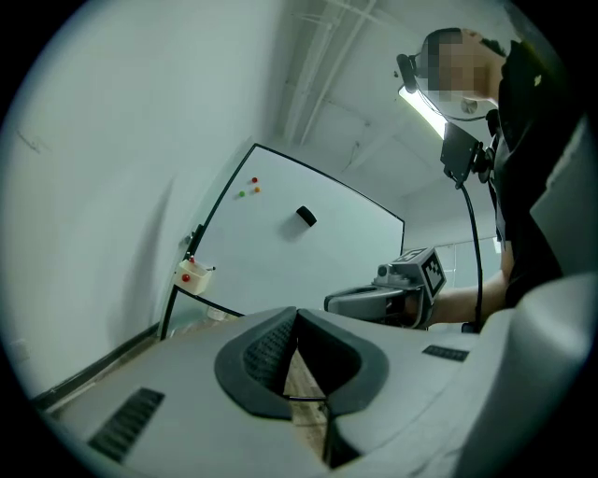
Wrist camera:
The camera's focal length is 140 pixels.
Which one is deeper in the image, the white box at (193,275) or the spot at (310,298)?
spot at (310,298)
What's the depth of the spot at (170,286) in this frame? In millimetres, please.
1004
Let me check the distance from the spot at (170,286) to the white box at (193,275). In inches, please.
40
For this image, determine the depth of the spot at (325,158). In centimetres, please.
266
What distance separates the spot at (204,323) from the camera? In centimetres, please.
149
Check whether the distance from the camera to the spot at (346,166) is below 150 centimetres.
Nope.
